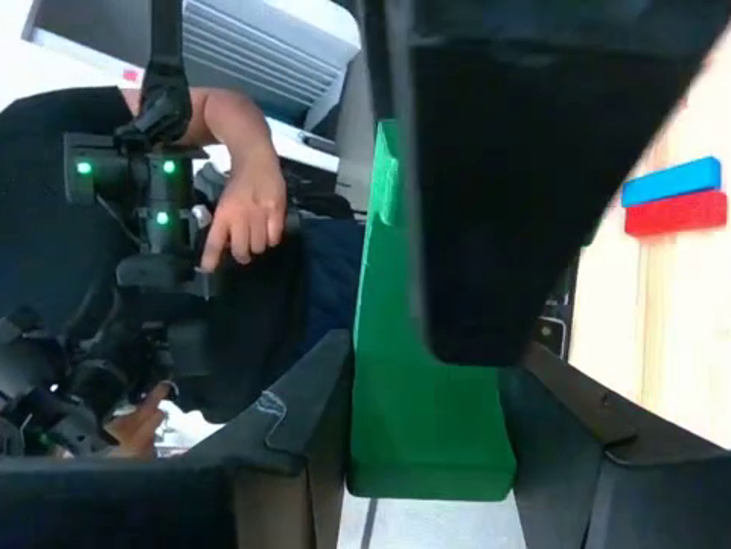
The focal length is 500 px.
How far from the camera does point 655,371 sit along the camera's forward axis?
37.8cm

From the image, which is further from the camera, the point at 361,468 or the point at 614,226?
the point at 614,226

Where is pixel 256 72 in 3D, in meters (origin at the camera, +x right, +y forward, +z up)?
(-0.990, 4.530, 1.844)

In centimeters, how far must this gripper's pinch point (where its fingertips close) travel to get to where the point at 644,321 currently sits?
35.9

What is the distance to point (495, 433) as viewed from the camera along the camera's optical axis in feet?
0.29

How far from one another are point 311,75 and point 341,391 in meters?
4.91

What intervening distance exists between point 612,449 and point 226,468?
0.05 metres

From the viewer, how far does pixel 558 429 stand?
0.07m

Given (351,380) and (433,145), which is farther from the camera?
(351,380)

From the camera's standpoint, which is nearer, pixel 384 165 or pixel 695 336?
pixel 384 165

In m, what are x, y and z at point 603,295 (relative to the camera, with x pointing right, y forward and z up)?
(0.215, 0.438, -0.018)

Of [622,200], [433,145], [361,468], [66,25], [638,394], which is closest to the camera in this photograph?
[433,145]

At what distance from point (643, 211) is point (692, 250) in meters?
0.05

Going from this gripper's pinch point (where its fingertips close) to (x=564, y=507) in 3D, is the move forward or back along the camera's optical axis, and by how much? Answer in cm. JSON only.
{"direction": "back", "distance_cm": 3.7}

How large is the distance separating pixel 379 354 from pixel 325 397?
0.02m

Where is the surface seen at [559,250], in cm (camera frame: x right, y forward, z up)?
(2.0, 5.1, 0.2)

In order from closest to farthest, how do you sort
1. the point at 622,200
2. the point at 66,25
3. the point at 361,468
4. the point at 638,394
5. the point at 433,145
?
the point at 433,145, the point at 361,468, the point at 638,394, the point at 622,200, the point at 66,25

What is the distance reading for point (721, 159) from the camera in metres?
0.37

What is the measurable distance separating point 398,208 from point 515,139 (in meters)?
0.04

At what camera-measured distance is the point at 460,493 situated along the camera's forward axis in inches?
3.31

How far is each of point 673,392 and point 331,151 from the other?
415.9 cm

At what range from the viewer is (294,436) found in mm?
63

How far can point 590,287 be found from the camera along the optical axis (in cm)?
45.5

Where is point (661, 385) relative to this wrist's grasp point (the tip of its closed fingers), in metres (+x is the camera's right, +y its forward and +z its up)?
(0.213, 0.262, -0.067)

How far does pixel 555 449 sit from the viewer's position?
74mm

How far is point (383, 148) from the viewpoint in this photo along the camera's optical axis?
8.6 centimetres

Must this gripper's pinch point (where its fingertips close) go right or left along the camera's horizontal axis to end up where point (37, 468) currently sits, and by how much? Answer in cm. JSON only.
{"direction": "left", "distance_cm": 3.7}
